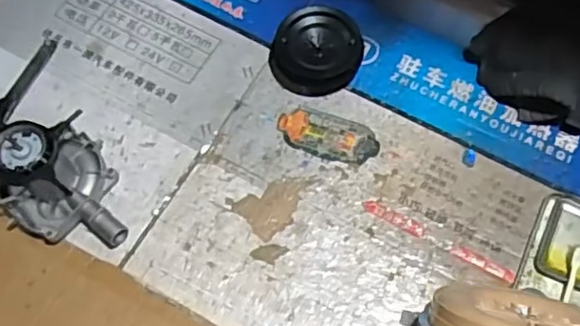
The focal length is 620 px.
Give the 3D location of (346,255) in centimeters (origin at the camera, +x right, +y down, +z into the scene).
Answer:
(6.4, 10.5, 69.6)

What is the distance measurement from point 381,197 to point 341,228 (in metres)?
0.06

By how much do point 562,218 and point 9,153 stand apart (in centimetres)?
61.4

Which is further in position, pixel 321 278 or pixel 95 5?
pixel 95 5

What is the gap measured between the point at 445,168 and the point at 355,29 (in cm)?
20.3

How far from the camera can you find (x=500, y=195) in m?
0.71

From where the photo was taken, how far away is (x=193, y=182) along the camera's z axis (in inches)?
30.07

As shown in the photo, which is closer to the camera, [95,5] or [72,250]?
[72,250]

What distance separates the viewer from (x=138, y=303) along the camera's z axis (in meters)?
0.71

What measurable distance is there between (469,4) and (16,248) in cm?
60.8

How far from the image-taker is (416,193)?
0.72 meters

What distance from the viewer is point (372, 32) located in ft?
2.70

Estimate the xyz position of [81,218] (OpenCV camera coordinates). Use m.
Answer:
(-0.239, 0.065, 0.750)

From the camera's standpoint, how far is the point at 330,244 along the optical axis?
27.80 inches

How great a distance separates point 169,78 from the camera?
829 millimetres

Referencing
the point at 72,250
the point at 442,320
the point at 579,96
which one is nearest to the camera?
the point at 442,320

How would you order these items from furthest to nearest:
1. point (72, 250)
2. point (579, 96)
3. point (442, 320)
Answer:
point (72, 250)
point (579, 96)
point (442, 320)

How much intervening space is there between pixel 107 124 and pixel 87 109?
3.6cm

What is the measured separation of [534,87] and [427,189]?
0.17 m

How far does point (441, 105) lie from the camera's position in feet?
2.50

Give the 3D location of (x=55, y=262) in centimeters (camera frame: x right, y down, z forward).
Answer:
(-26.7, 11.5, 74.9)

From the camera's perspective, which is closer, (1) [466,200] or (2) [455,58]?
(1) [466,200]

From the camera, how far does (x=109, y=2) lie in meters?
0.90
